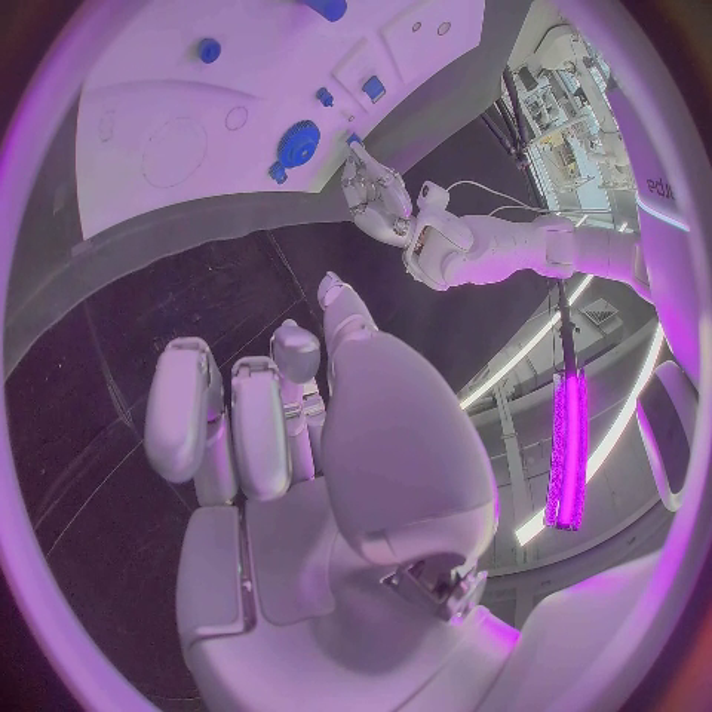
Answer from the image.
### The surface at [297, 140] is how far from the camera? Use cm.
19.5

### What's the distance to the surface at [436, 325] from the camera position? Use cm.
115.7

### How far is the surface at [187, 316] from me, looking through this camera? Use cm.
67.0

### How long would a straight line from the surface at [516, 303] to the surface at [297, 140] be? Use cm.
149.0

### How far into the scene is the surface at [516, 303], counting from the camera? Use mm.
1062

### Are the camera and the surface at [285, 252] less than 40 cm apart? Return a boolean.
False

